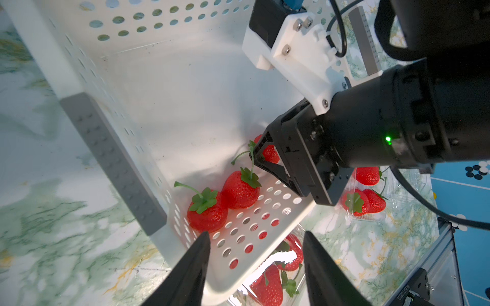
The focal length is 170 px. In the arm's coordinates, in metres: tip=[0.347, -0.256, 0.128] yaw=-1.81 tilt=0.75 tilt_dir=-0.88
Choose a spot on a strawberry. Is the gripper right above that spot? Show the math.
Strawberry: at (208, 207)
Spot straight below the gripper: (211, 208)
Gap right in the picture ≈ -0.002 m
Gap up in the picture ≈ 0.000 m
Picture right, in the arm's axes = (cos(yaw), sin(yaw)) = (cos(-1.81), sin(-1.81)) = (-0.237, -0.972)
Picture up, in the arm's axes = (-sin(yaw), cos(yaw)) = (0.972, -0.237)
Move = gap right * picture right + gap up * picture up = -0.002 * (-0.237, -0.972) + 0.000 * (0.972, -0.237) = (0.000, 0.002) m
Goal = tip + move = (0.347, -0.256) + (0.000, 0.002) = (0.347, -0.254) m
Length of the move = sqrt(0.000^2 + 0.002^2) = 0.002 m
Lined up (within 0.02 m)? 0.002 < 0.02, so yes
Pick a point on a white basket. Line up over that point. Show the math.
White basket: at (186, 100)
Spot straight below the gripper: (211, 208)
Gap right in the picture ≈ -0.023 m
Gap up in the picture ≈ 0.106 m
Picture right, in the arm's axes = (cos(yaw), sin(yaw)) = (cos(-1.81), sin(-1.81)) = (-0.237, -0.972)
Picture up, in the arm's axes = (-sin(yaw), cos(yaw)) = (0.972, -0.237)
Move = gap right * picture right + gap up * picture up = -0.023 * (-0.237, -0.972) + 0.106 * (0.972, -0.237) = (0.108, -0.003) m
Goal = tip + move = (0.347, -0.256) + (0.108, -0.003) = (0.455, -0.259) m
Length of the move = sqrt(0.108^2 + (-0.003)^2) = 0.108 m
Lined up already (within 0.02 m)? 0.108 >= 0.02, so no
